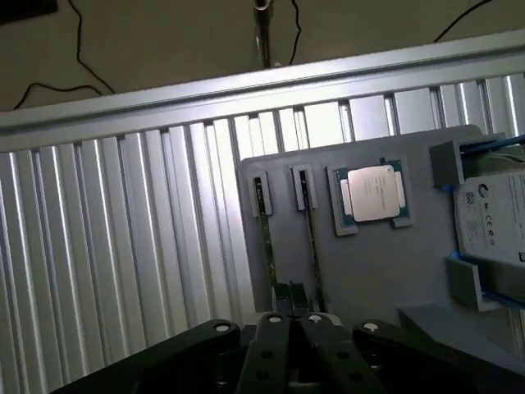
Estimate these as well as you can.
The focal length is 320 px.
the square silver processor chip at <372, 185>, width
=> 3.8 cm.
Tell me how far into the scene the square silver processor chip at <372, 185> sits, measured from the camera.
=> 25.6 cm.
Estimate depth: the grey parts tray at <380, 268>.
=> 26.9 cm.
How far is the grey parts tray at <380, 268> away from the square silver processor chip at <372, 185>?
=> 7.1 cm.
